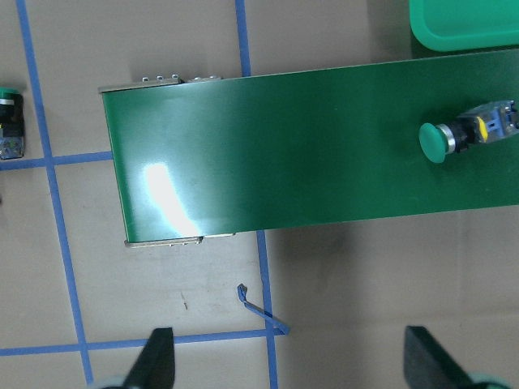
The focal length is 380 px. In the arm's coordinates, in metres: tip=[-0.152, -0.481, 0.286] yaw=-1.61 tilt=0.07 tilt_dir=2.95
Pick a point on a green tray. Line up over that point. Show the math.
Green tray: at (443, 24)
Going straight down, the gripper lands at: (276, 216)
Offset right in the image ≈ 0.186 m
Offset up in the image ≈ 0.199 m
Image right, in the arm's axes = (cos(yaw), sin(yaw)) = (cos(-1.61), sin(-1.61)) = (-0.039, -0.999)
Image up, in the arm's axes = (-sin(yaw), cos(yaw)) = (0.999, -0.039)
Move = offset right × image right + offset up × image up = 0.186 × (-0.039, -0.999) + 0.199 × (0.999, -0.039) = (0.192, -0.194) m
Target = tip + move = (-0.152, -0.481) + (0.192, -0.194) = (0.040, -0.675) m
Length of the move = √(0.192² + (-0.194)²) = 0.273 m
Lined up already (within 0.02 m)? 0.273 ≥ 0.02, so no
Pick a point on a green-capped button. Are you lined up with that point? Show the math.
Green-capped button: at (433, 141)
Going straight down, the gripper lands at: (276, 216)
Offset right in the image ≈ 0.141 m
Offset up in the image ≈ 0.075 m
Image right, in the arm's axes = (cos(yaw), sin(yaw)) = (cos(-1.61), sin(-1.61)) = (-0.039, -0.999)
Image up, in the arm's axes = (-sin(yaw), cos(yaw)) = (0.999, -0.039)
Move = offset right × image right + offset up × image up = 0.141 × (-0.039, -0.999) + 0.075 × (0.999, -0.039) = (0.069, -0.144) m
Target = tip + move = (-0.152, -0.481) + (0.069, -0.144) = (-0.083, -0.625) m
Length of the move = √(0.069² + (-0.144)²) = 0.160 m
Lined up (within 0.02 m)? 0.160 ≥ 0.02, so no
